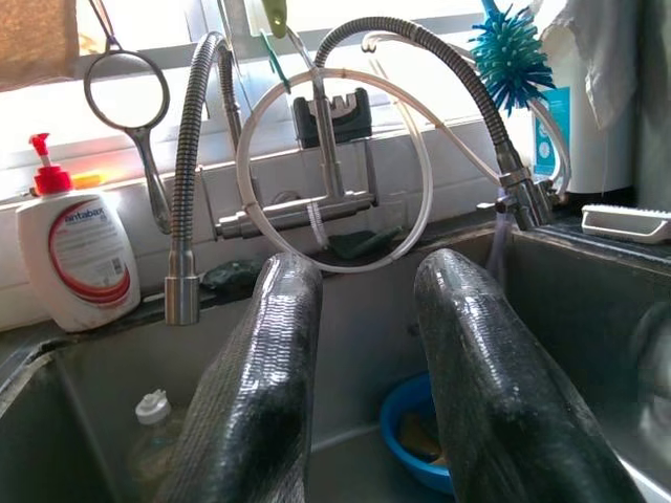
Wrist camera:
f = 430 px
**Question:** Depth to the spot at <339, 259>, please. I need it in m.
**Answer:** around 0.463m

**Question:** The spot at <290, 196> and the spot at <358, 25>: which is further from the camera?
**Answer:** the spot at <290, 196>

**Question:** If I'm looking through this camera, how far away is the spot at <655, 290>? I need it in m.
**Answer:** around 0.343m

**Question:** Is the spot at <104, 160> more than 0.7m from where the picture was taken?
**Answer:** no

**Question:** Which is farther out, the spot at <191, 116> or the spot at <254, 156>?
**Answer:** the spot at <254, 156>

